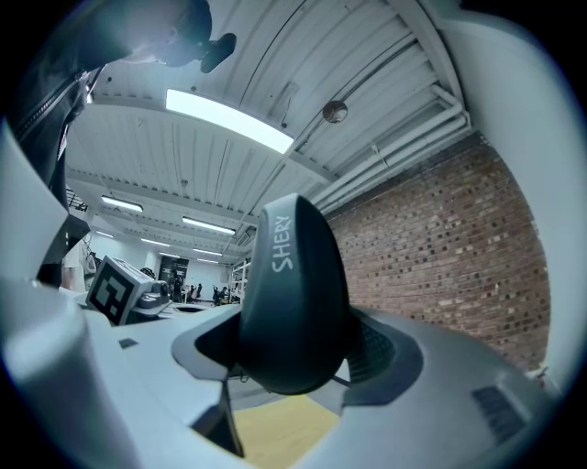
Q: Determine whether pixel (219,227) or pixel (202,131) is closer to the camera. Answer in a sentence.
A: Between pixel (219,227) and pixel (202,131), the one closer to the camera is pixel (202,131).
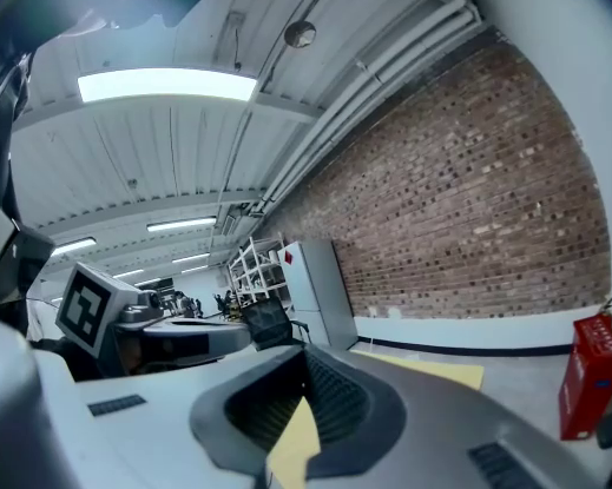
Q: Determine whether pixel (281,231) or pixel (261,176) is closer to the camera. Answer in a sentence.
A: Between pixel (281,231) and pixel (261,176), the one closer to the camera is pixel (261,176).
